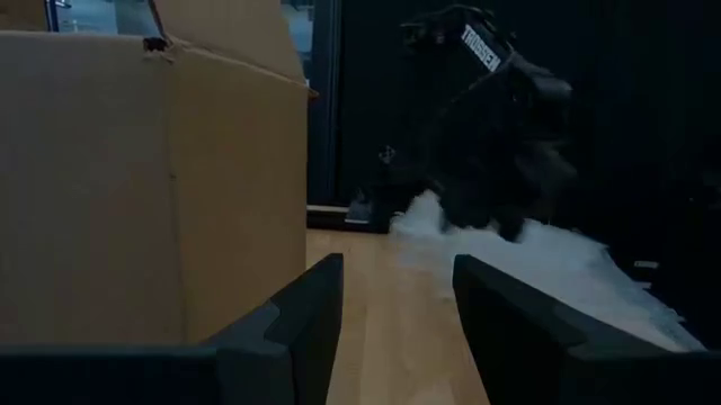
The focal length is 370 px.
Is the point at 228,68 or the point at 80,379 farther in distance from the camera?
the point at 228,68

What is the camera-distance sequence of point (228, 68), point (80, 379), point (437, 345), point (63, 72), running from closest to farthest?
point (80, 379)
point (63, 72)
point (228, 68)
point (437, 345)

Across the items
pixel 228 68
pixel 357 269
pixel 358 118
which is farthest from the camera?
pixel 358 118

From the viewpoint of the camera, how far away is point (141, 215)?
129 millimetres

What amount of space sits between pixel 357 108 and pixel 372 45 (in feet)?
0.521

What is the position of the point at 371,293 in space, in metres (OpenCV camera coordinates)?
(0.011, 0.123, 0.514)

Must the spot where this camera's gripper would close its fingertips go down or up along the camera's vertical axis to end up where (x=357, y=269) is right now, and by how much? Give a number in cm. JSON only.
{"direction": "down", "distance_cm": 8.2}

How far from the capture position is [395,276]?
571mm

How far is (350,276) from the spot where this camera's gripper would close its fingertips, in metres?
0.460

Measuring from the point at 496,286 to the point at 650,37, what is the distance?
0.879 m

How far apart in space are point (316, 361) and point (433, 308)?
440mm

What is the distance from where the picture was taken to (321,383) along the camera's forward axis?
0.078m

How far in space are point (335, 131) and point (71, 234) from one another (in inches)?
35.78

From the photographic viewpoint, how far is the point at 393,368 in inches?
14.65

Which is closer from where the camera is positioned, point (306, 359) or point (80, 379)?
point (80, 379)

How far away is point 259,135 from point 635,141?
0.799 m

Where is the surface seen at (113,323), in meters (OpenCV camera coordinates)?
(-0.096, 0.045, 0.139)

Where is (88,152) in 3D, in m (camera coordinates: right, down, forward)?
(-0.094, -0.018, 0.123)

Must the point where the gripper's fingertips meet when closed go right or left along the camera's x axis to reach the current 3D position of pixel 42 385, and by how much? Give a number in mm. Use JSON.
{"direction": "left", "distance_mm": 41}

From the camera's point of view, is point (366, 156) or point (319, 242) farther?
point (366, 156)

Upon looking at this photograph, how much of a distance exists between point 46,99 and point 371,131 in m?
0.862

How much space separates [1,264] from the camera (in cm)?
13.4

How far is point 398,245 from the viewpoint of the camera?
69.3 centimetres

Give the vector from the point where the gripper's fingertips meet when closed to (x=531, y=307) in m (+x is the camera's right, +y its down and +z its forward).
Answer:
(0.022, 0.001, -0.039)

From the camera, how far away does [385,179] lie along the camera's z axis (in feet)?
2.383

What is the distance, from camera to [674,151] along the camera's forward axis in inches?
27.43

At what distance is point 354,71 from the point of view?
0.947 metres
